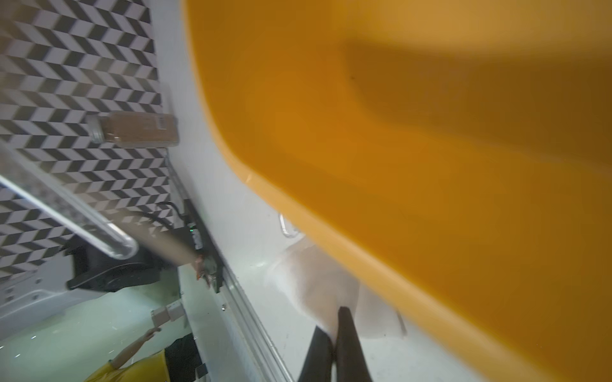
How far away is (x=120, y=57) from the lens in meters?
0.43

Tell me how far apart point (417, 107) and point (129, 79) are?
61.4cm

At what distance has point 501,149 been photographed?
65mm

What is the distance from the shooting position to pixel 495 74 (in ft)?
0.21

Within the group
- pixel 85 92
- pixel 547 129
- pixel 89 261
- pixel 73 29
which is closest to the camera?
pixel 547 129

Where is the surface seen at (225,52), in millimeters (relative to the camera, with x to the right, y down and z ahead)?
(-31, -45, 70)

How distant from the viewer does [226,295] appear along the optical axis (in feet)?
1.06

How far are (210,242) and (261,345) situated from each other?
6.54 inches

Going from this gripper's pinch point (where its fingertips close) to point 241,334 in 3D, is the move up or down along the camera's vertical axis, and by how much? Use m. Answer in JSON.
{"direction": "down", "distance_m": 0.126}

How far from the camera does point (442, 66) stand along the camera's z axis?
71mm

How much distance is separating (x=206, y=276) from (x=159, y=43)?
16.09 inches

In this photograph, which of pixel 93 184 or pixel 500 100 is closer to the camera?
pixel 500 100

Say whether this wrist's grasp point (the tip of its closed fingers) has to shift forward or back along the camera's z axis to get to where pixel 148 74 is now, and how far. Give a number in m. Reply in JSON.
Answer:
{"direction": "forward", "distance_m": 0.370}

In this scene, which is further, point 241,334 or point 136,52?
point 136,52

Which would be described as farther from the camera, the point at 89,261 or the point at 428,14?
the point at 89,261

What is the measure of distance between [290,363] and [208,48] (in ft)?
0.77

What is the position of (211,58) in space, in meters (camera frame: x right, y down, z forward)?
(-0.035, -0.042, 0.068)

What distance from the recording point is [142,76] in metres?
0.46

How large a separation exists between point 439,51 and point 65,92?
64.6 centimetres

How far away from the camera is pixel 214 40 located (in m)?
0.07

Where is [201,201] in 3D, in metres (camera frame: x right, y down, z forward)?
(-0.190, 0.004, 0.344)

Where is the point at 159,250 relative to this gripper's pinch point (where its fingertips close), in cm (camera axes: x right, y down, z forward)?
(-26.1, 2.7, 25.0)

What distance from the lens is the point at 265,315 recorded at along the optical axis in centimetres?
22.9

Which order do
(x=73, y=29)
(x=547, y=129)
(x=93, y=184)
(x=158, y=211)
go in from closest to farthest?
(x=547, y=129) < (x=73, y=29) < (x=93, y=184) < (x=158, y=211)

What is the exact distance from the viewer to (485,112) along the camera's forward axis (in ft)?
0.22

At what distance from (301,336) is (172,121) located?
0.41 meters

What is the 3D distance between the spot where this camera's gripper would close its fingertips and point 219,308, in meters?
0.35
